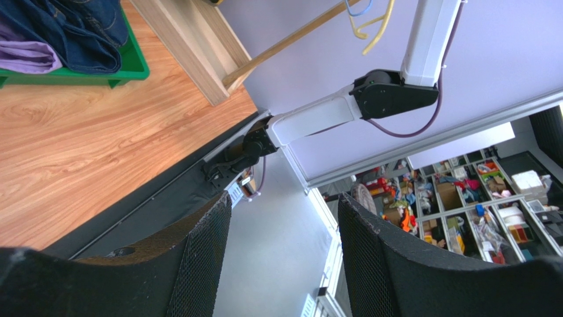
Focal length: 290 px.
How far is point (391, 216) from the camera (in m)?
4.172
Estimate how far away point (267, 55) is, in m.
0.714
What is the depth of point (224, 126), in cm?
73.5
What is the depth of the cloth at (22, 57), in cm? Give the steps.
Actual span: about 4.0 cm
Edge pixels: (15, 71), (32, 41)
Span in pixels = sqrt((32 - 15)^2 + (71 - 41)^2) = 34 px
Depth = focal length * actual span / span in pixels = 290 * 4.0 / 34 = 34.1 cm
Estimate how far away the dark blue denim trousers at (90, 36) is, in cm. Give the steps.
Actual span: about 14.0 cm
Edge pixels: (25, 36), (127, 36)
Span in pixels = 127 - 25 = 102 px
Depth = focal length * actual span / span in pixels = 290 * 14.0 / 102 = 39.8 cm
